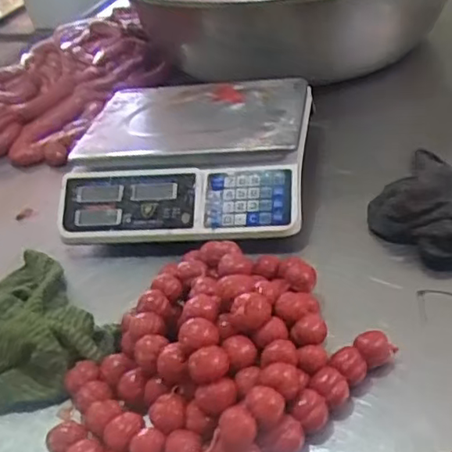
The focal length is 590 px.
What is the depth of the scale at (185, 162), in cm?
88.4
